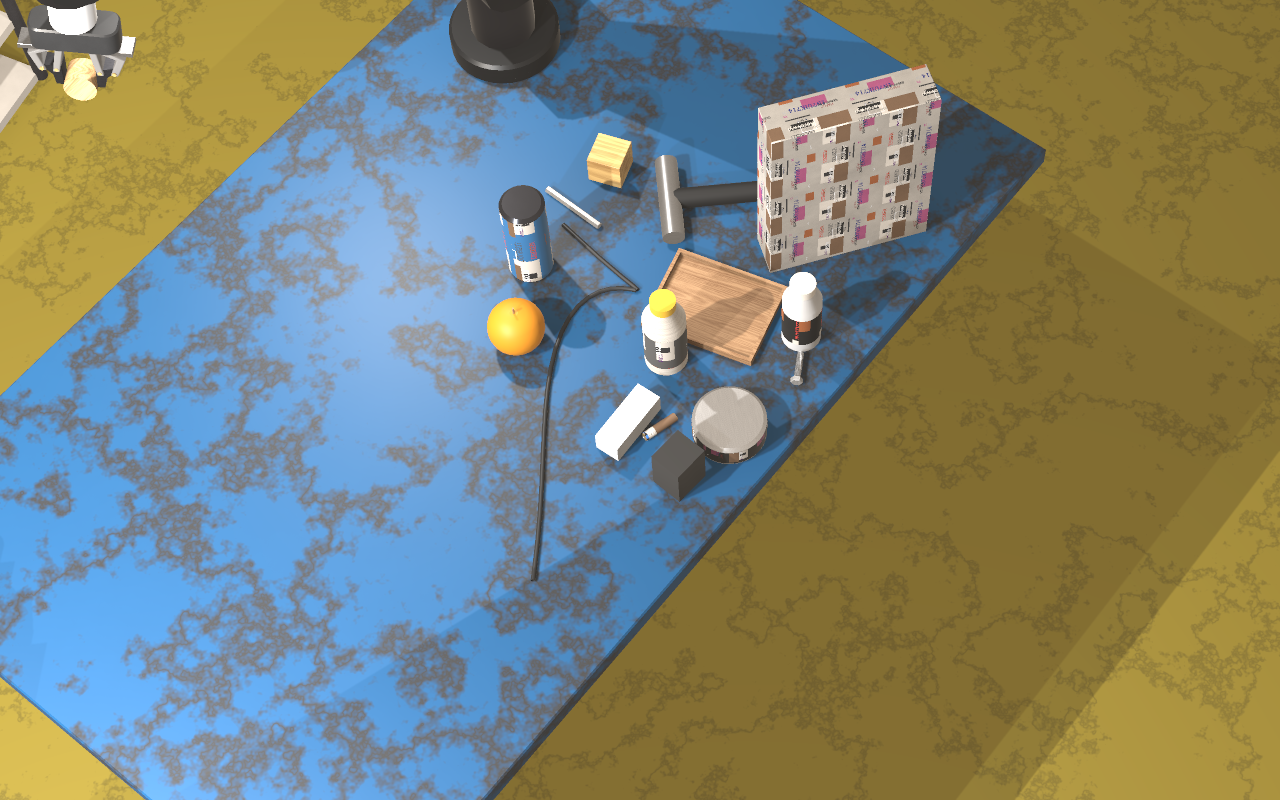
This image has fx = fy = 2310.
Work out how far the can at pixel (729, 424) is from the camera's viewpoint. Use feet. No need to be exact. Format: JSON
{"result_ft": 8}
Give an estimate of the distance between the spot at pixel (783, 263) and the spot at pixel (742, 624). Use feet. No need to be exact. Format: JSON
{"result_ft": 3}
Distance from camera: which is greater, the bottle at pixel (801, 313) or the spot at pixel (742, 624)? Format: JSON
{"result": "spot at pixel (742, 624)"}
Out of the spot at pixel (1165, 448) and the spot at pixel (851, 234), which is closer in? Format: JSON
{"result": "spot at pixel (851, 234)"}
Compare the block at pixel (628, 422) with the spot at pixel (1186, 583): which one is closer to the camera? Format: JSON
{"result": "block at pixel (628, 422)"}
